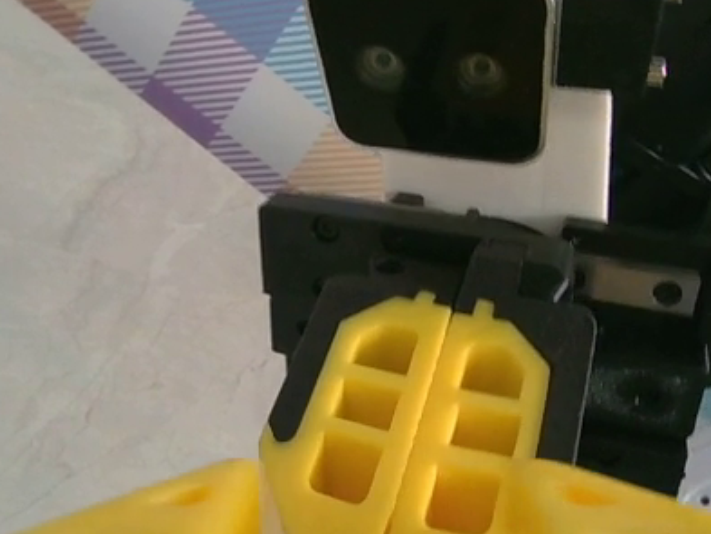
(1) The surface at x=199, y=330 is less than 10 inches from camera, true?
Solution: Nope.
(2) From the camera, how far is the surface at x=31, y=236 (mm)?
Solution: Maybe 491 millimeters.
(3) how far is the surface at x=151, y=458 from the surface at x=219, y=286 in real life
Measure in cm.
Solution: Estimated: 16.5 centimeters.
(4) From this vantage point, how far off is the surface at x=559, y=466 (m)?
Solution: 0.087 meters or so.
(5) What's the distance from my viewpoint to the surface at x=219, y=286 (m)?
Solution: 0.568 meters.
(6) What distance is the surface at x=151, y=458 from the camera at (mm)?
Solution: Estimated at 438 millimeters.
